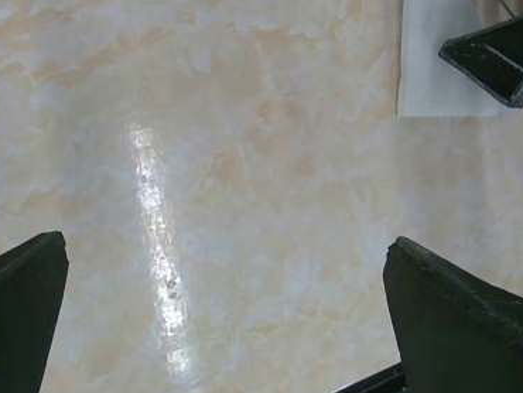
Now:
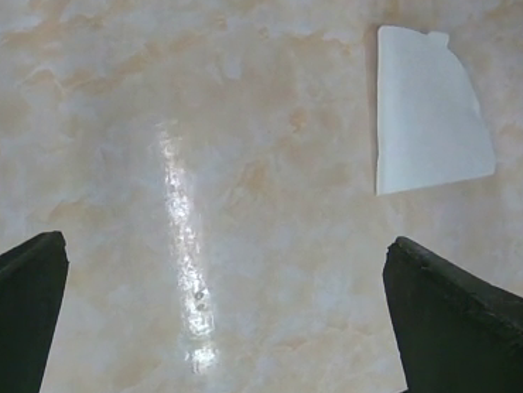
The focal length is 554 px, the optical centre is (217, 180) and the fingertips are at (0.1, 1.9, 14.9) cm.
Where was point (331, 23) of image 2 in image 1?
[296, 18]
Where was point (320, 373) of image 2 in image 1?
[291, 359]
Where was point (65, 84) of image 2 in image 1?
[36, 76]
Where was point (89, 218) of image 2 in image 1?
[61, 208]
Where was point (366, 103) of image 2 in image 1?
[332, 95]
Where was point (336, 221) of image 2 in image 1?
[305, 209]
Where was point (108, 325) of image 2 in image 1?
[81, 314]
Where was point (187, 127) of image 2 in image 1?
[157, 119]
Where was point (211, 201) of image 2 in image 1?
[182, 191]
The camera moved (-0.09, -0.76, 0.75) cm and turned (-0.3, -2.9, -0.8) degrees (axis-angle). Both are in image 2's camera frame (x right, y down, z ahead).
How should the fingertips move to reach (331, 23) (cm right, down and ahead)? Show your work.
Match in image 1: (296, 18)
Lens distortion: small
With the camera's turn undone = (296, 18) rotated by (0.3, 2.9, 0.8) degrees = (327, 15)
Disparity in y = 15 − 23 = -8 px, too small to triangulate
Depth by eye ≈ 36.3 cm
Right of the camera = (x − centre x) × depth ÷ focal length = (331 − 217) × 36.3 ÷ 554 = 7.5 cm
Down from the camera = (y − centre y) × depth ÷ focal length = (23 − 180) × 36.3 ÷ 554 = -10.3 cm
From the fingertips = (right, down, depth) − fingertips = (7.5, -10.3, 36.3) − (0.1, 1.9, 14.9) = (7.4, -12.2, 21.4) cm
Would closing now pinch that exact spot? no
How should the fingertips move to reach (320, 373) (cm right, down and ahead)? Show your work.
Match in image 1: (291, 359)
Lens distortion: small
With the camera's turn undone = (291, 359) rotated by (0.3, 2.9, 0.8) degrees = (317, 358)
Disparity in y = 358 − 373 = -15 px
Pixels from centre = 358 − 180 = 178 px
Depth = (focal length × move down − pixels from centre × move ahead) ÷ disparity = (554 × (-0.76) − 178 × 0.75) ÷ (-15) = (-421.04 − 133.5) ÷ (-15) = -554.54 ÷ (-15) = 37.0 cm
Right of the camera = (x − centre x) × depth ÷ focal length = (320 − 217) × 37.0 ÷ 554 = 6.9 cm
Down from the camera = (y − centre y) × depth ÷ focal length = (373 − 180) × 37.0 ÷ 554 = 12.9 cm
From the fingertips = (right, down, depth) − fingertips = (6.9, 12.9, 37.0) − (0.1, 1.9, 14.9) = (6.8, 11.0, 22.1) cm
Would closing now pinch that exact spot? no
